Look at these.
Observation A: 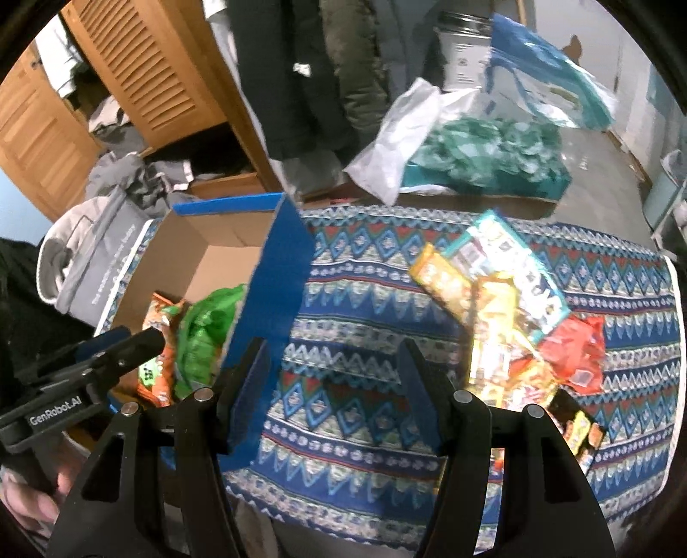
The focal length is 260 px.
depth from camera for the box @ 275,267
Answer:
Roughly 27.4 cm.
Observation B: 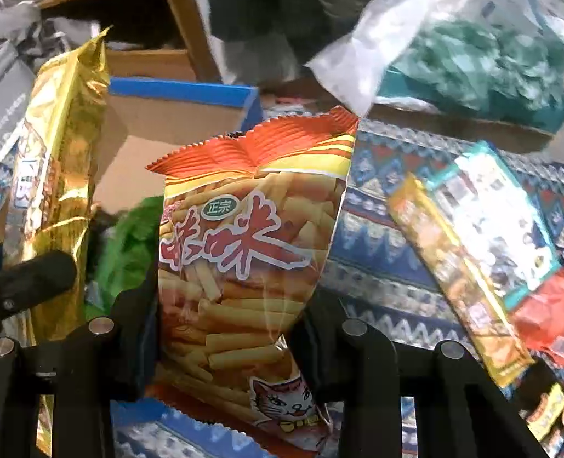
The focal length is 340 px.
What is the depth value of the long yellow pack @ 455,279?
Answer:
Roughly 28.0 cm.
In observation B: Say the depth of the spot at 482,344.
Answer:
Roughly 26.0 cm.
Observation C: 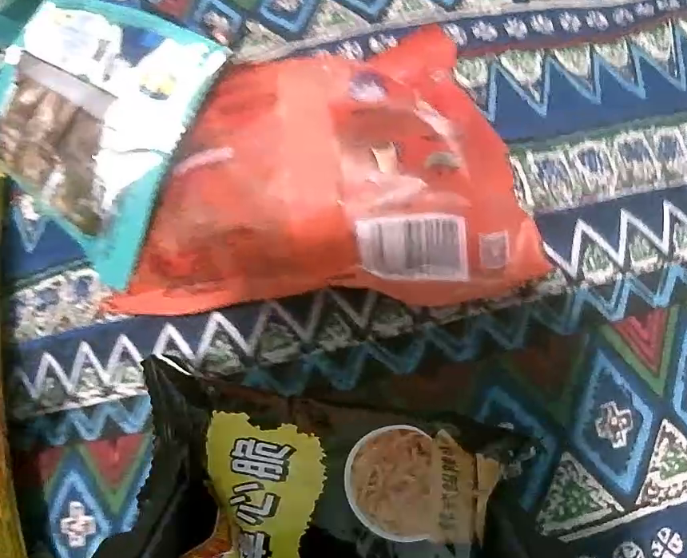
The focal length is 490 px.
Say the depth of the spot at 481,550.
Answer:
Roughly 8.8 cm.
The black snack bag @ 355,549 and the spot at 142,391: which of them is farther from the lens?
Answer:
The spot at 142,391.
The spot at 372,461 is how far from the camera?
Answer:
Roughly 9.4 cm.
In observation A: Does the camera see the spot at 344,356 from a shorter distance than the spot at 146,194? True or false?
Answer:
True.
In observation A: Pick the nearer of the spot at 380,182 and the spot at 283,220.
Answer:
The spot at 283,220.
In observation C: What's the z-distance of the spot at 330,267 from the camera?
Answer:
Roughly 14.9 cm.
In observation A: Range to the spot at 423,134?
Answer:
Roughly 40.1 cm.
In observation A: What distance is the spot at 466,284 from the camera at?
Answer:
Roughly 25.3 cm.
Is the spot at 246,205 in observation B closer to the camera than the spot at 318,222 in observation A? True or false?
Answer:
True.
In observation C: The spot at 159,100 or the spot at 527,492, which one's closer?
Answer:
The spot at 527,492.
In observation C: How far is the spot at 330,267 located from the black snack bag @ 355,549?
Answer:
Roughly 8.5 cm.
